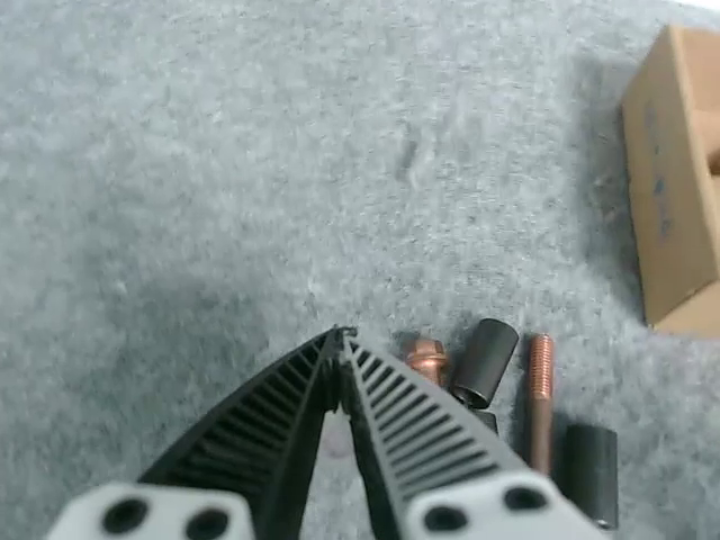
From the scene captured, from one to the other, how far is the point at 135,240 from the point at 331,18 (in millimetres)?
202

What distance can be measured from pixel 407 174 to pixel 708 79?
0.17m

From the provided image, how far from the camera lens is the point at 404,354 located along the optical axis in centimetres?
21.9

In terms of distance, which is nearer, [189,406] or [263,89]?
[189,406]

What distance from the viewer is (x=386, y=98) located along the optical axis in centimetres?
30.3

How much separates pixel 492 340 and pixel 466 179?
0.328ft

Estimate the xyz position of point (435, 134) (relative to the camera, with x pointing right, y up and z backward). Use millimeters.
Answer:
(42, 77, -289)

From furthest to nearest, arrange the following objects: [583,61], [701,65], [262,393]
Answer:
1. [583,61]
2. [701,65]
3. [262,393]

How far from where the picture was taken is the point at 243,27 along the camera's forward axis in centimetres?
33.5

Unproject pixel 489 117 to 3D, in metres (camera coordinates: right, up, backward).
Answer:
(0.075, 0.089, -0.297)

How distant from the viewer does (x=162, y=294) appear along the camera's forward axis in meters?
0.23

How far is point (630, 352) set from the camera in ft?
0.73

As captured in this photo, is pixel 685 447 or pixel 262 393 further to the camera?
pixel 685 447

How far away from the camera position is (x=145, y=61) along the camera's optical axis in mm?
314

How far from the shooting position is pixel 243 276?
238 mm

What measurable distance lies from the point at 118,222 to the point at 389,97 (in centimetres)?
16.7

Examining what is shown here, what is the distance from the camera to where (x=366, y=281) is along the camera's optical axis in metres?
0.24

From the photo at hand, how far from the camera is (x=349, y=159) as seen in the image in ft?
0.91

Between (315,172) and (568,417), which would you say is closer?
(568,417)

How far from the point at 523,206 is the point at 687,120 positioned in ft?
0.26

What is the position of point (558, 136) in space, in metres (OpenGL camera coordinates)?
(0.112, 0.076, -0.290)

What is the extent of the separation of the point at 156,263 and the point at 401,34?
0.711ft

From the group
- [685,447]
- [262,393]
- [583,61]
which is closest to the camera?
[262,393]
